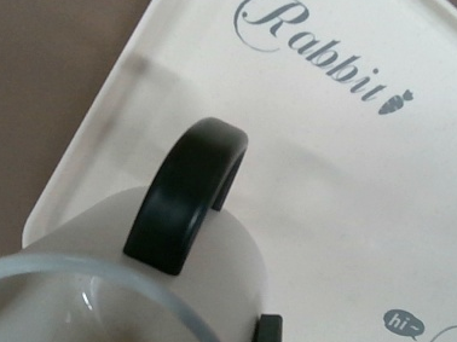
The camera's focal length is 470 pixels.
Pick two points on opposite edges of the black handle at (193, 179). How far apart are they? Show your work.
True span ~ 4.3 cm
Opposite edges: (151, 265), (223, 121)
Span in pixels = sqrt((223 - 151)**2 + (265 - 121)**2) = 161 px
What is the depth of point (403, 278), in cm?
25.5
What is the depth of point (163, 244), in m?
0.112
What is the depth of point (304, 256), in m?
0.245
